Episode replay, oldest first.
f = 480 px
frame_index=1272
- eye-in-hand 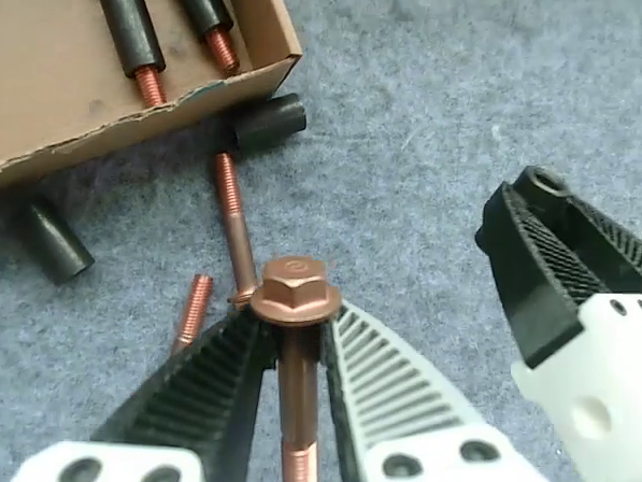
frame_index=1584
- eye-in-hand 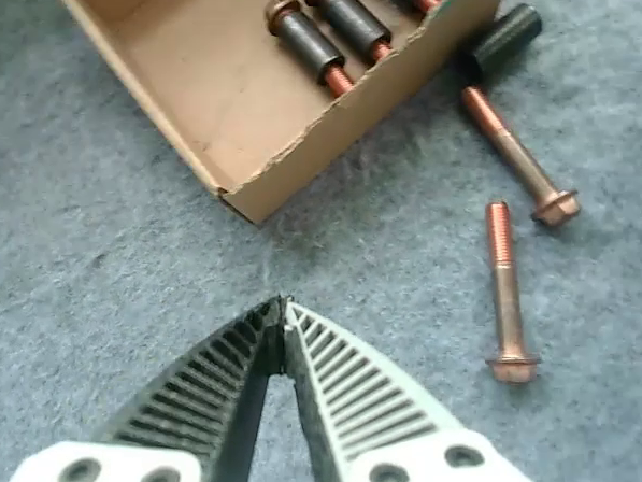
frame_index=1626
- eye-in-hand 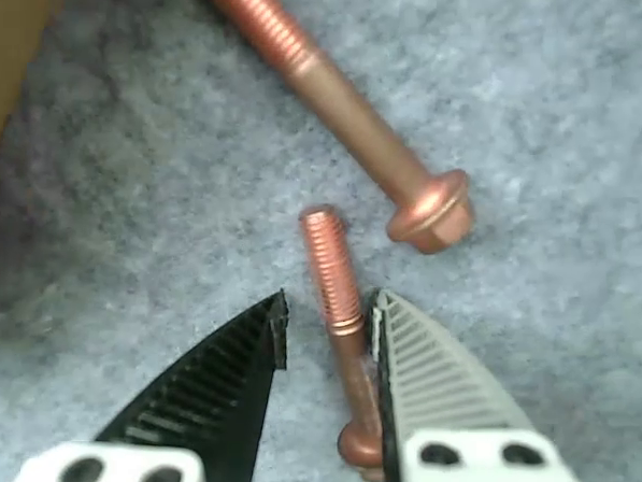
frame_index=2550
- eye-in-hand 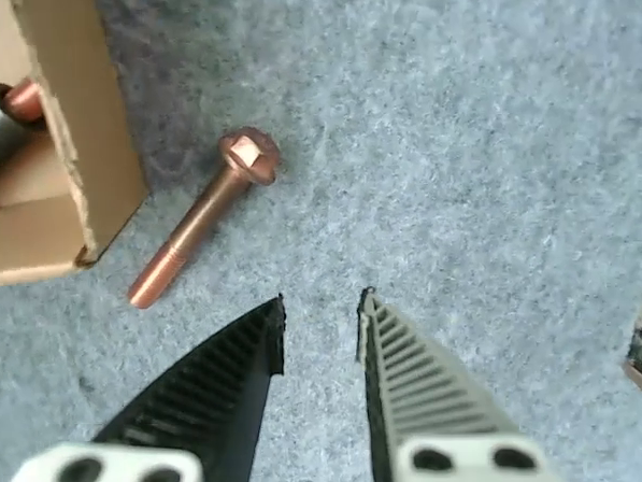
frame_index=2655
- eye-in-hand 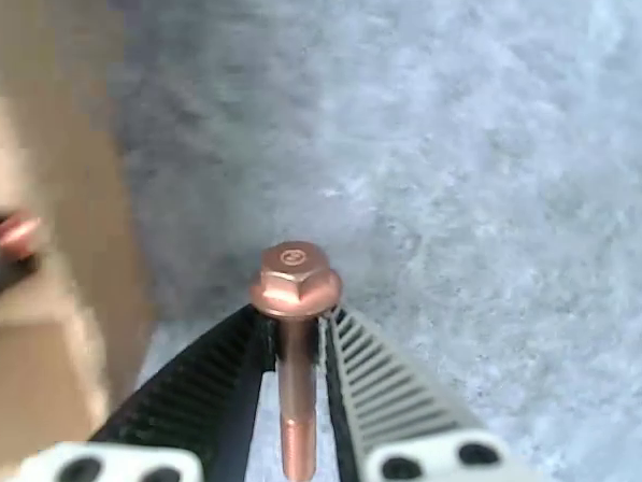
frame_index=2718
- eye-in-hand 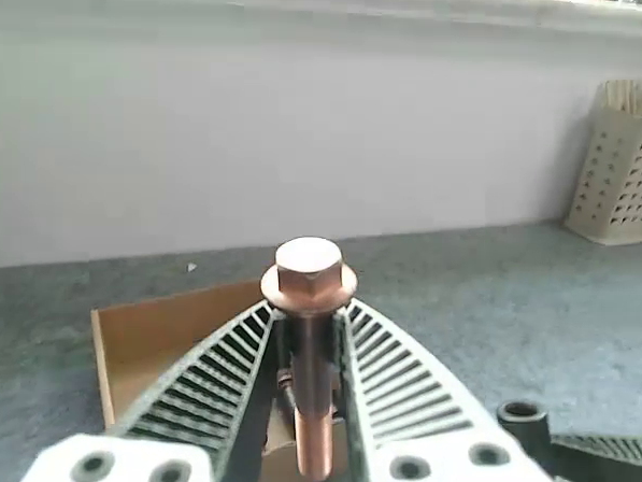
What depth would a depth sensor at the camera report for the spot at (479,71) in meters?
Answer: 0.534 meters
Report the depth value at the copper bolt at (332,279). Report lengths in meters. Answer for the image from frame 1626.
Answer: 0.111 meters
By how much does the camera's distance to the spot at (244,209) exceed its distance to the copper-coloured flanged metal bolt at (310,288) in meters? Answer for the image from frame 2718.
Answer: 0.401 meters
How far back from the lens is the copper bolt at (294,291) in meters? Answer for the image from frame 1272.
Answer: 0.111 meters
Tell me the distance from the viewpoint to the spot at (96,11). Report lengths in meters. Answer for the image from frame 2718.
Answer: 0.387 meters
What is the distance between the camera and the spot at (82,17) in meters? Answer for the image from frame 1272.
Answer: 0.211 meters
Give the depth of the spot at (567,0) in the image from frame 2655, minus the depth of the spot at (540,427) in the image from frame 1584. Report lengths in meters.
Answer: -0.089 meters
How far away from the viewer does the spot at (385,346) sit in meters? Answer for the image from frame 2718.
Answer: 0.105 meters
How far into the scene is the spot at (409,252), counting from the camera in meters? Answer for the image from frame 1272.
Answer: 0.255 meters
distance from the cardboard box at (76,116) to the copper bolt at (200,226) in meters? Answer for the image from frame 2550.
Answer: 0.056 meters
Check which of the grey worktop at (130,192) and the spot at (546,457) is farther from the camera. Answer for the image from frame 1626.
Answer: the grey worktop at (130,192)
